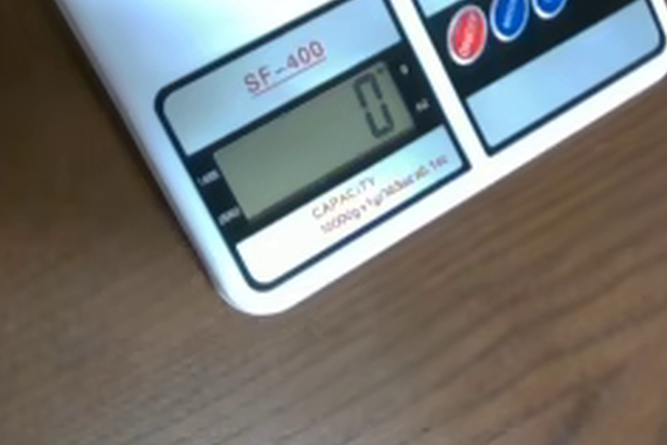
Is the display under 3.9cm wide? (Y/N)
Y
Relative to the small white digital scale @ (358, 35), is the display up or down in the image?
down
